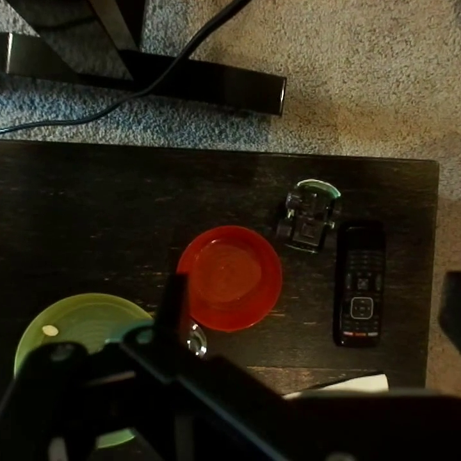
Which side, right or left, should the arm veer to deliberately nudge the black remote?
right
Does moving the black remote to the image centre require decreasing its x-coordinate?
yes
